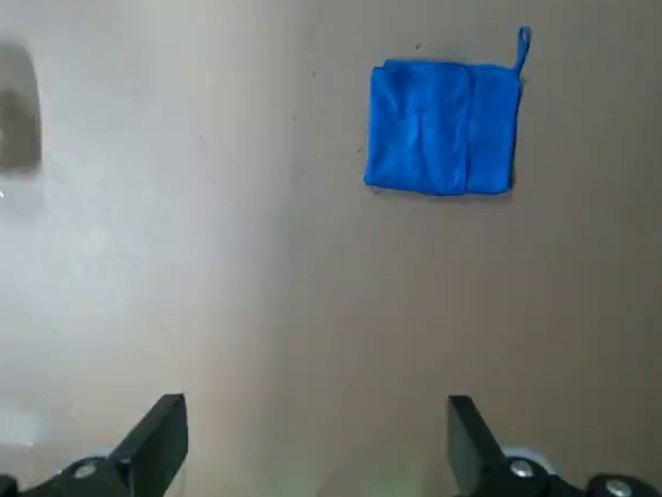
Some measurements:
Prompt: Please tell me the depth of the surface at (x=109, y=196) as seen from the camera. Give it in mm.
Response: 558 mm

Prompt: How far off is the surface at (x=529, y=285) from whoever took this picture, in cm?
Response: 55.3 cm

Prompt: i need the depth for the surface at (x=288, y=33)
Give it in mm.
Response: 499 mm

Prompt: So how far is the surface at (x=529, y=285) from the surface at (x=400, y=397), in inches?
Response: 8.9 in

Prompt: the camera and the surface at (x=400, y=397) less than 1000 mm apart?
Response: yep

